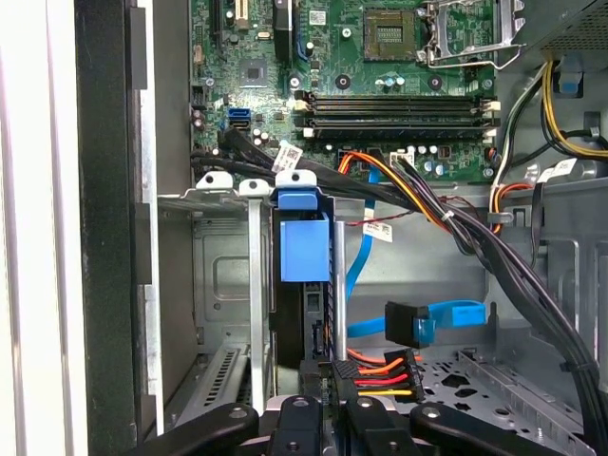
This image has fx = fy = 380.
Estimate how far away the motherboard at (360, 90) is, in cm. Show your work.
Physical span ≈ 24.5 cm
Edges: (191, 88), (494, 92)
Span in pixels = √((494 - 191)² + (92 - 88)²) = 303 px
Distance = focal length × physical span / span in pixels = 380 × 24.5 / 303 = 30.7 cm
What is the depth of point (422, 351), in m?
0.328
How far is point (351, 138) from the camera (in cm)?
29.5
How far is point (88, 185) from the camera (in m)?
0.141
